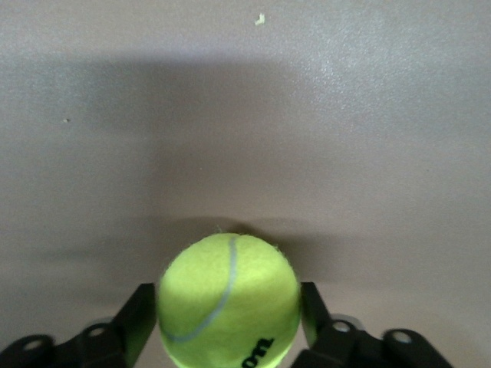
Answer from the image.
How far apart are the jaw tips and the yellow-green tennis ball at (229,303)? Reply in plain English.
From the end effector fingertips to the yellow-green tennis ball at (229,303) it is 4.6 cm.

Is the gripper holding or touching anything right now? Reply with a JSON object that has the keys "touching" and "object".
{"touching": true, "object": "tennis ball"}

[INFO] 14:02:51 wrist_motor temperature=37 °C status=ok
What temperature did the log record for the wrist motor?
The log recorded a wrist motor temperature of 37 °C.

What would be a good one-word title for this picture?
Grip

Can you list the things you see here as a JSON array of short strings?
["yellow-green tennis ball", "black gripper fingers", "plain grey surface", "small pale speck"]

